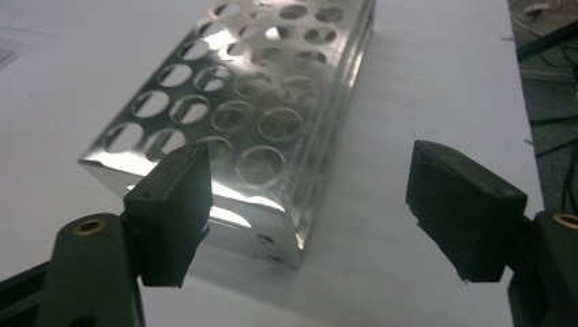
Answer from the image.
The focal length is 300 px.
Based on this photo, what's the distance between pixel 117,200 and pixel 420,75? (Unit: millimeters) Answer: 257 millimeters
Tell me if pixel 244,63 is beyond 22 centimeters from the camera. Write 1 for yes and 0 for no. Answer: 0
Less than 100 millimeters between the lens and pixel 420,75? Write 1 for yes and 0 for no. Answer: 0
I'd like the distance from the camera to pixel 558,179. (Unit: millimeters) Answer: 981 millimeters
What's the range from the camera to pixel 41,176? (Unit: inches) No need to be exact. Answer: 9 inches
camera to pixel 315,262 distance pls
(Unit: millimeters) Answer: 169 millimeters
